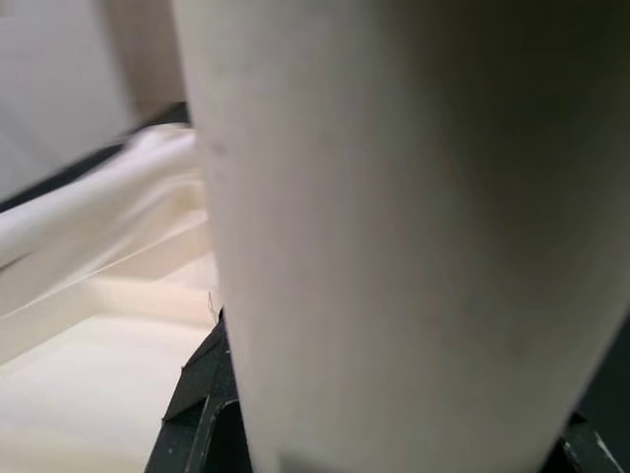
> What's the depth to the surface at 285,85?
That's 4.7 centimeters.
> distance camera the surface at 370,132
Close to 4.7 centimeters.
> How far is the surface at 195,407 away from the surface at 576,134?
Approximately 6.6 centimeters.
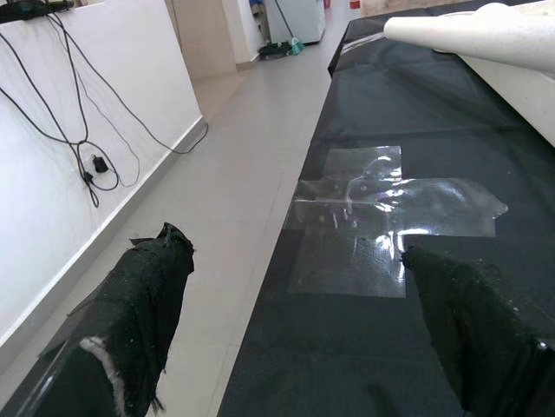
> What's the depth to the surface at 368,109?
That's 37.9 centimeters.
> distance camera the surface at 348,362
Close to 16.5 centimeters.
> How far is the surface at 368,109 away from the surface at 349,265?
Approximately 22.7 centimeters.
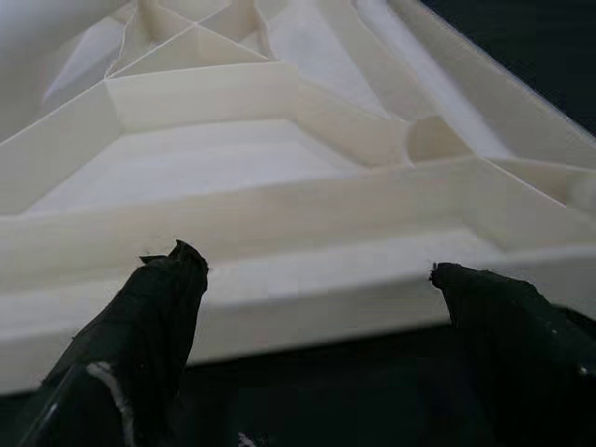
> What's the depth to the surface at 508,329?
That's 7.2 centimeters.
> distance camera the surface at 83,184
Close to 19.0 centimeters.
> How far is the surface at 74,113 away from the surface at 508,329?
Approximately 21.0 centimeters.
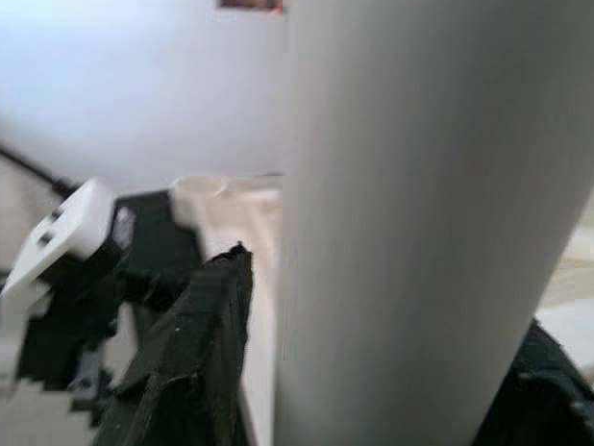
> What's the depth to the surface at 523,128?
That's 4.5 centimeters.
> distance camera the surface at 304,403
Close to 6.4 centimeters.
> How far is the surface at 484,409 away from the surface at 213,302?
Approximately 4.9 centimeters.
